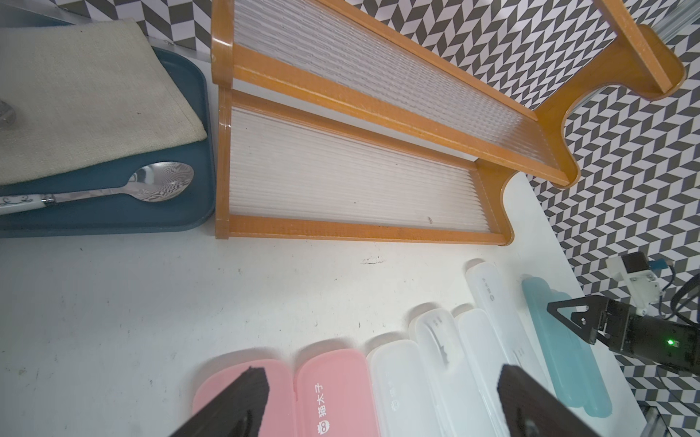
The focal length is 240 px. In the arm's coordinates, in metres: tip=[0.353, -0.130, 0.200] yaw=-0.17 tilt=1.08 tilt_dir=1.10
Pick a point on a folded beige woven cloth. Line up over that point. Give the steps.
Folded beige woven cloth: at (86, 98)
Spot straight below the gripper: (280, 381)
Offset right in the image ~ -0.218 m
Offset up in the image ~ 0.216 m
Image right, in the arm's axes = (cos(yaw), sin(yaw)) = (cos(-0.17), sin(-0.17)) = (0.986, -0.169)
Image up, in the arm's axes = (-sin(yaw), cos(yaw)) = (0.169, 0.986)
Move = offset right * image right + offset up * image up = -0.218 * (0.986, -0.169) + 0.216 * (0.169, 0.986) = (-0.178, 0.250) m
New position = tip + move = (0.353, -0.130) + (-0.178, 0.250) = (0.175, 0.120) m
Distance to move = sqrt((-0.178)**2 + 0.250**2) = 0.307 m
Already lined up (within 0.02 m)? 0.307 >= 0.02, so no
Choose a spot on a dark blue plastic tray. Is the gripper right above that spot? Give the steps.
Dark blue plastic tray: at (113, 223)
Spot straight below the gripper: (280, 381)
Offset right in the image ~ -0.162 m
Offset up in the image ~ 0.113 m
Image right, in the arm's axes = (cos(yaw), sin(yaw)) = (cos(-0.17), sin(-0.17)) = (0.986, -0.169)
Image up, in the arm's axes = (-sin(yaw), cos(yaw)) = (0.169, 0.986)
Move = offset right * image right + offset up * image up = -0.162 * (0.986, -0.169) + 0.113 * (0.169, 0.986) = (-0.141, 0.139) m
New position = tip + move = (0.353, -0.130) + (-0.141, 0.139) = (0.212, 0.009) m
Distance to move = sqrt((-0.141)**2 + 0.139**2) = 0.198 m
Lined up (within 0.02 m)? 0.198 >= 0.02, so no
